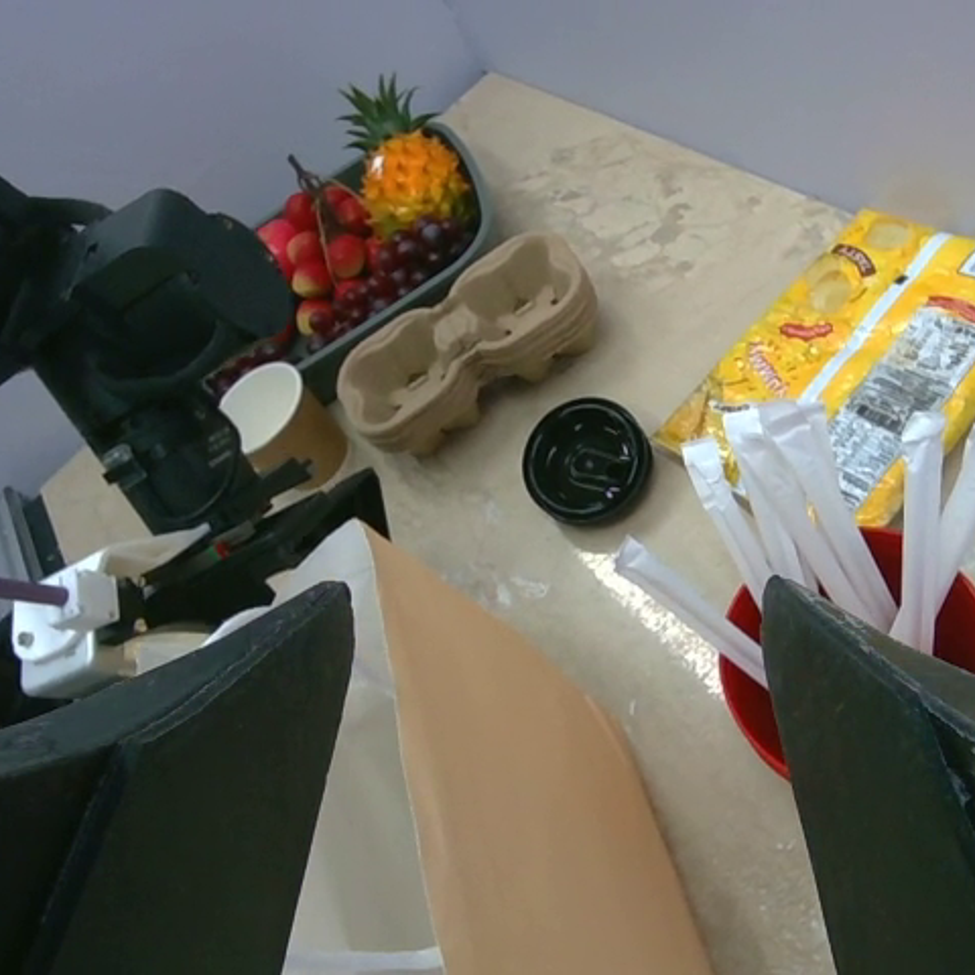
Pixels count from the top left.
The gap between the jaw tips and the loose black lid @ x=588, y=460 is about 42.0 cm.
The axial distance from the jaws to the yellow snack bag @ x=892, y=336 is 32.2 cm.
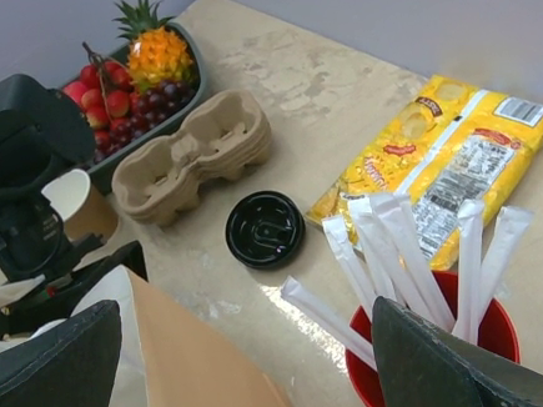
The gap between the jaw tips and the loose black lid @ x=265, y=227 is about 42.1 cm.
The axial distance from the jaws to the yellow snack bag @ x=452, y=155 is 31.6 cm.
